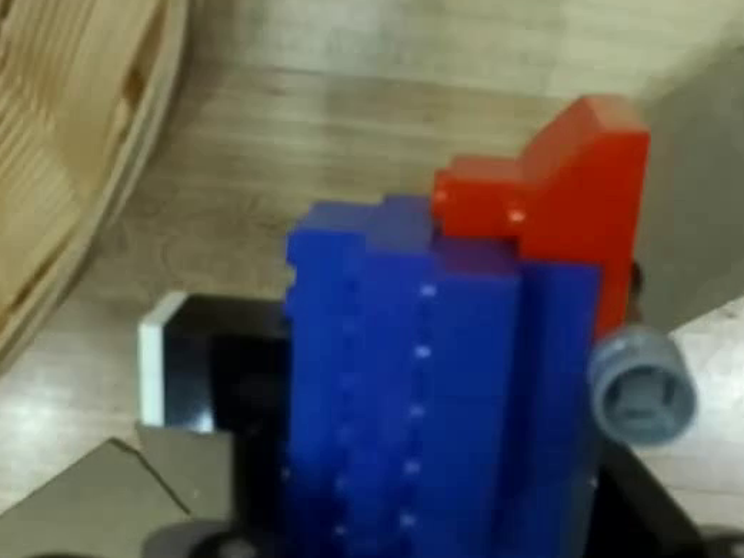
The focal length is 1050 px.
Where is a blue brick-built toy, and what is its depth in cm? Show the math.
Pixel: (440, 443)
Edges: (285, 462), (592, 471)
Size in the image = √((592 − 285)² + (471 − 462)²) = 307 px
True size ≈ 3.9 cm
Distance = focal length × true size / size in the image = 1050 × 3.9 / 307 = 13.3 cm
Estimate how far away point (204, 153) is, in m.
0.215
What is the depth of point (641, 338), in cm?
12.2
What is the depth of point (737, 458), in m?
0.225
